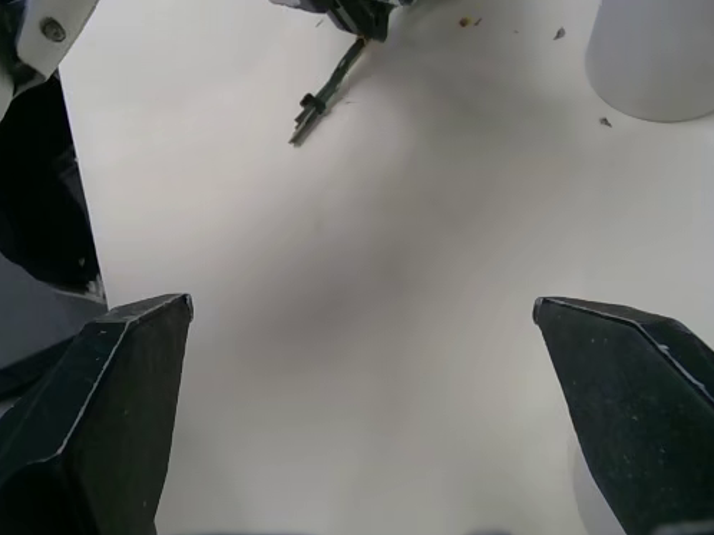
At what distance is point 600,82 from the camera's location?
286 millimetres

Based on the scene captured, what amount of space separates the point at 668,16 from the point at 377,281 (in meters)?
0.173

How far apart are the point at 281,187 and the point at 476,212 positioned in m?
0.095

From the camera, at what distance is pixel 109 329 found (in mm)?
73

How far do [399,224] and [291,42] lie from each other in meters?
0.131

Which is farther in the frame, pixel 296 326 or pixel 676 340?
pixel 296 326

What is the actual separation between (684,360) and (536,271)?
0.611ft

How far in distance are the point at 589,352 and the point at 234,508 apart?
17.3cm

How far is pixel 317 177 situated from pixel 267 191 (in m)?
0.026

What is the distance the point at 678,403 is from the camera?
0.228 ft

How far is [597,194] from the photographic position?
267 mm

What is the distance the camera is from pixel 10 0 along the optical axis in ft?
0.462

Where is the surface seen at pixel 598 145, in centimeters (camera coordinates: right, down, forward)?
(11.6, -5.9, 27.8)

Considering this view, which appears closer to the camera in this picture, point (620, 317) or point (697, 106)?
point (620, 317)

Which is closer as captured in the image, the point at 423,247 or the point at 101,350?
the point at 101,350

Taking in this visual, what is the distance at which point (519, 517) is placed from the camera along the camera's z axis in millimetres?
212

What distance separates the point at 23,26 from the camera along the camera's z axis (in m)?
0.141

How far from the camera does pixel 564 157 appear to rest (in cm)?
27.6

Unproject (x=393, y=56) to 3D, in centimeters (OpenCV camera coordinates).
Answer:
(2.0, -11.5, 30.7)

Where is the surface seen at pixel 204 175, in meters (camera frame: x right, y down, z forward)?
(-0.078, -0.047, 0.285)

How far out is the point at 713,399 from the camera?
66 mm
